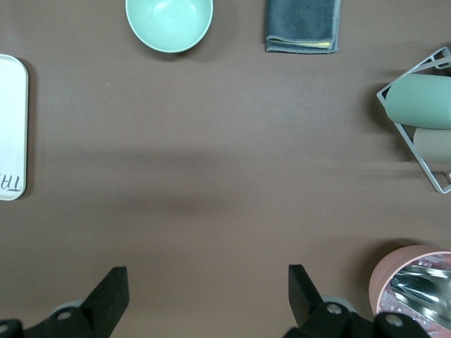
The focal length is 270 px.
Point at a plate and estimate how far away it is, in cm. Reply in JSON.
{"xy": [13, 72], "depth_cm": 48.5}
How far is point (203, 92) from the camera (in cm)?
48.8
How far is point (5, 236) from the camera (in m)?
0.54
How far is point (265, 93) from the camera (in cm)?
48.6
